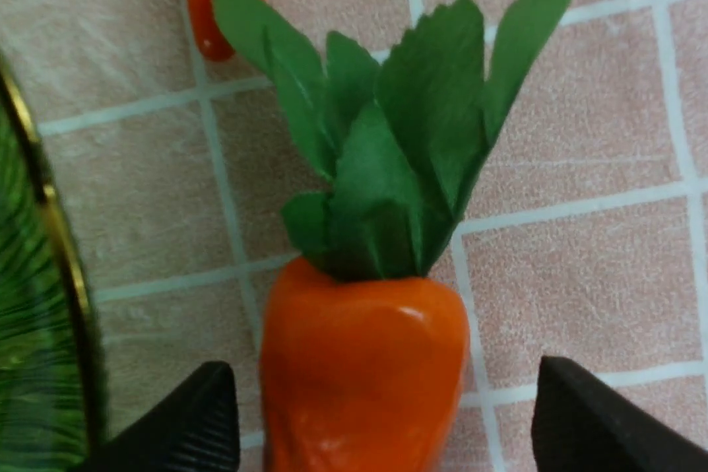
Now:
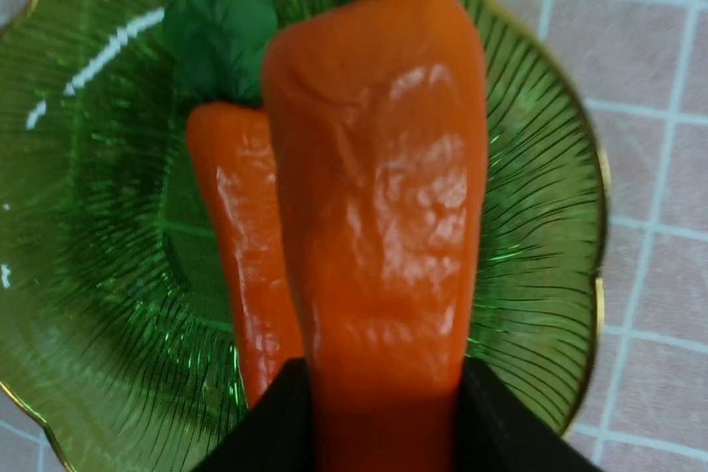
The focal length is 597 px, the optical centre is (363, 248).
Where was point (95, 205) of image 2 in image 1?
out of view
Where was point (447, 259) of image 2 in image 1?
moved
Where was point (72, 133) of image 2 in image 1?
out of view
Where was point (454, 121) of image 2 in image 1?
moved
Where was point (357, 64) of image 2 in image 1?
moved
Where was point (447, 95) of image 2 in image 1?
moved
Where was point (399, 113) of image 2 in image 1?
moved
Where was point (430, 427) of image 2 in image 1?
moved
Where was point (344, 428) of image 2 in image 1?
moved
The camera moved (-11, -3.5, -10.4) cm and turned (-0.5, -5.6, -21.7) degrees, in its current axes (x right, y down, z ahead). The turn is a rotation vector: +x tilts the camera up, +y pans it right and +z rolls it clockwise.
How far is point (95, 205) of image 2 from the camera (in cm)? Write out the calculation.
Match in image 1: out of view, so can't triangulate
Estimated depth ≈ 26.8 cm
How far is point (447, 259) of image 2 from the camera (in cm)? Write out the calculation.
Match in image 1: it moved, so can't triangulate
Estimated depth ≈ 9.0 cm
